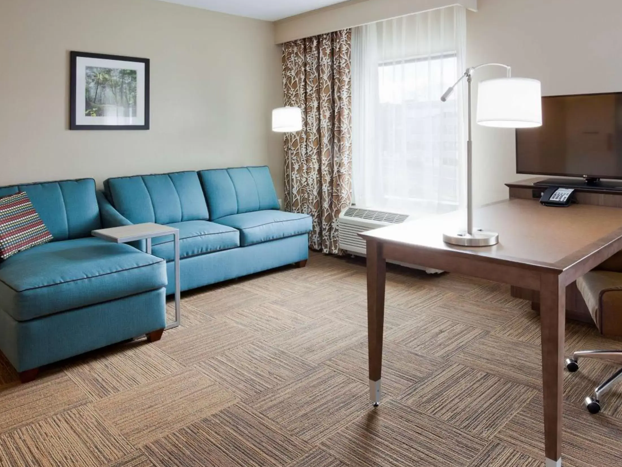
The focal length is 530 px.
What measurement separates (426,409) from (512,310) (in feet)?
5.03

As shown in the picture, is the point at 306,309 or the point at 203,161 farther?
the point at 203,161

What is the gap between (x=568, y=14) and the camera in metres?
3.58

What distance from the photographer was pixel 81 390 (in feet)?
9.00

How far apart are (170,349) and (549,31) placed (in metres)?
3.38

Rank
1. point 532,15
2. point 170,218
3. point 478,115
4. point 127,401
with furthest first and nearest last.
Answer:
point 170,218 > point 532,15 > point 127,401 > point 478,115

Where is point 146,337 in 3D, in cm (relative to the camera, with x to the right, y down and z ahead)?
(-102, 65, 341)

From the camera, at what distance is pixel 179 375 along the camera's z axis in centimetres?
287

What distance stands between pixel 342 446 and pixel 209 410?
2.26ft

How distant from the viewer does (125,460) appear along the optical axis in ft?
6.99

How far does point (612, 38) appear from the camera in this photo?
339 centimetres

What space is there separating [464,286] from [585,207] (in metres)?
1.40

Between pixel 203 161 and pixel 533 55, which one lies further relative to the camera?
pixel 203 161

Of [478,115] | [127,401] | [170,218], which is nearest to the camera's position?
[478,115]

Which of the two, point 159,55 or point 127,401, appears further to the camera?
point 159,55

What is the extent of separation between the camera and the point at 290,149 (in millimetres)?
5644

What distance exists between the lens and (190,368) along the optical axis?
294 cm

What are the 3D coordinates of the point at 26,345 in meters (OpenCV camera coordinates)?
(-1.43, 0.56, 2.79)

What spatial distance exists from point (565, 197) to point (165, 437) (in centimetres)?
255

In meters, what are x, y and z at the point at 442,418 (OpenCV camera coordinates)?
(0.59, 0.82, 2.32)

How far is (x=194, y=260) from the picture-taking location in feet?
13.5

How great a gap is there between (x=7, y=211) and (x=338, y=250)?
2860 mm

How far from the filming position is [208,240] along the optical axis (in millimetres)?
4176
